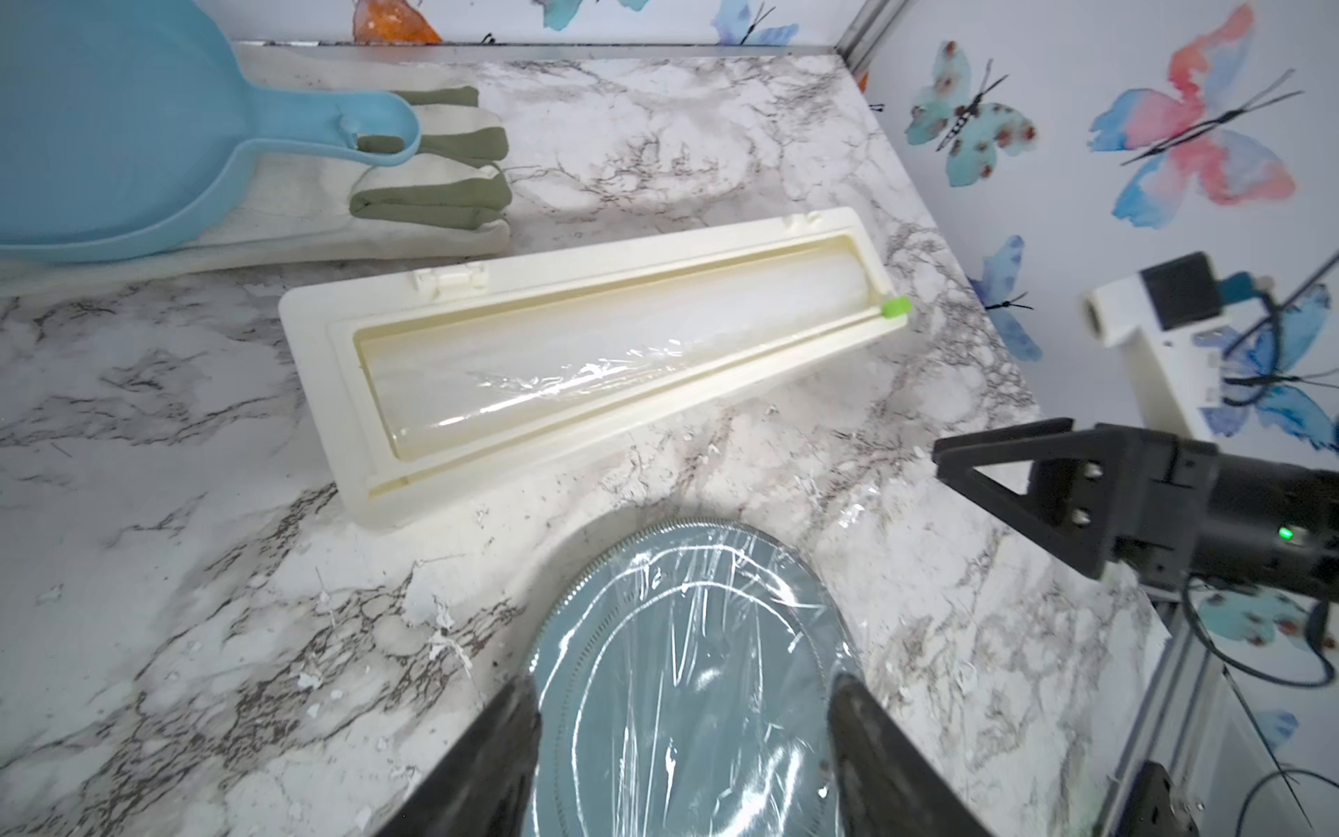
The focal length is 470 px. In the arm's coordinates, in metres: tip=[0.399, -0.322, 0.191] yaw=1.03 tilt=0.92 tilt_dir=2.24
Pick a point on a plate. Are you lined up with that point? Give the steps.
Plate: pixel (579, 653)
Where the gripper would land if lowered vertically: (532, 650)
Error right in the image ~ 0.025 m
Error up in the image ~ -0.001 m
Image right, in the arm's axes = (cos(yaw), sin(yaw)) = (cos(1.03), sin(1.03)) = (0.515, 0.857)
Image up, in the arm's axes = (-sin(yaw), cos(yaw)) = (-0.857, 0.515)
Move = error right * image right + error up * image up = 0.025 * (0.515, 0.857) + (-0.001) * (-0.857, 0.515) = (0.014, 0.021) m
Target = tip + move = (0.399, -0.322) + (0.014, 0.021) = (0.413, -0.301) m
Distance to move = sqrt(0.014**2 + 0.021**2) = 0.025 m
Lined up (within 0.02 m)? 0.025 >= 0.02, so no
